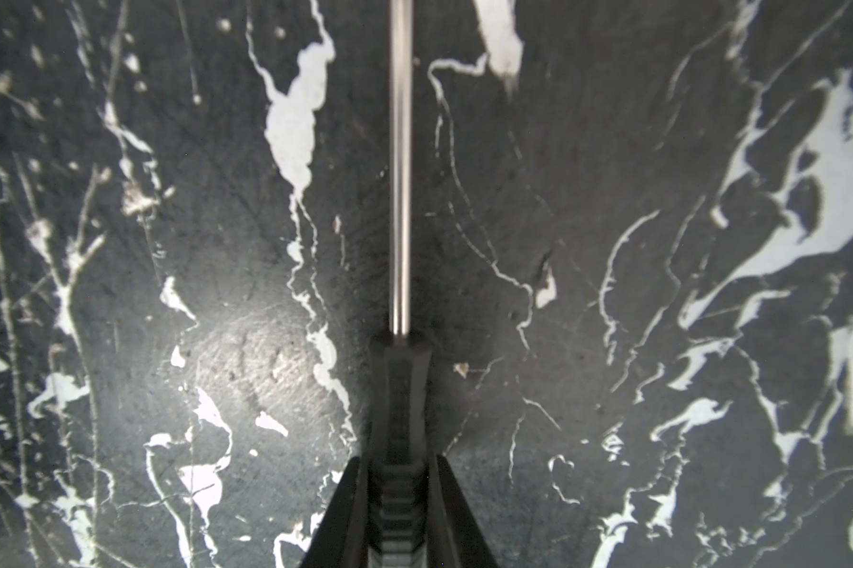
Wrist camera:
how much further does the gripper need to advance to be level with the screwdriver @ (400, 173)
0.5 inches
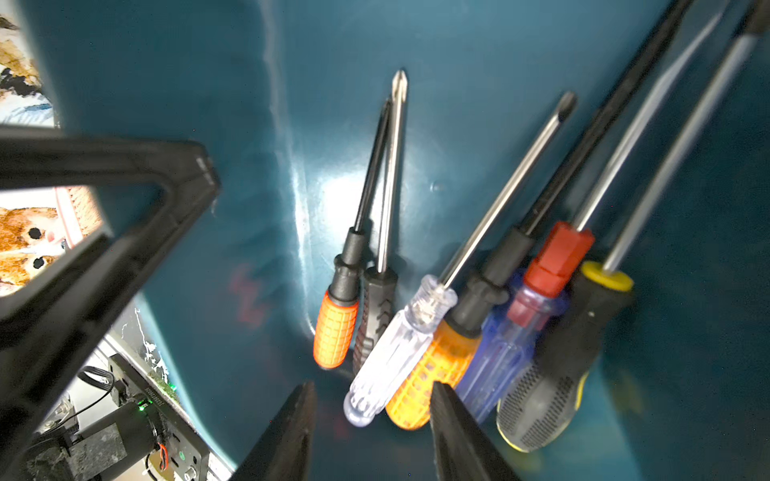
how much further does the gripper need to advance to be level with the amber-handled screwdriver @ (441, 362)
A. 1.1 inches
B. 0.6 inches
B. 0.6 inches
